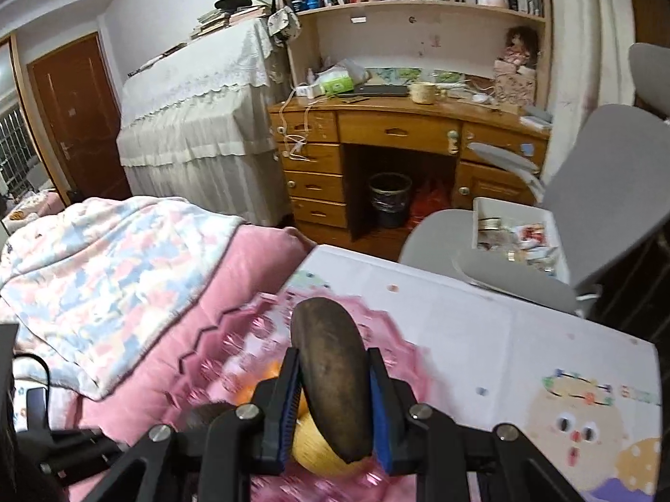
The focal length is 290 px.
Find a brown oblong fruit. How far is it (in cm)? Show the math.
Position in the image: (327, 339)
Endpoints: (304, 387), (368, 370)
Span in the image = √((368 − 304)² + (387 − 370)²) = 66 px
Real span ≈ 2.4 cm
Distance from the camera = focal length × real span ÷ span in the image = 290 × 2.4 ÷ 66 = 10.5 cm
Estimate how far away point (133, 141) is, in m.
1.539
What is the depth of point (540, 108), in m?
0.867
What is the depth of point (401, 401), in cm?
8.4
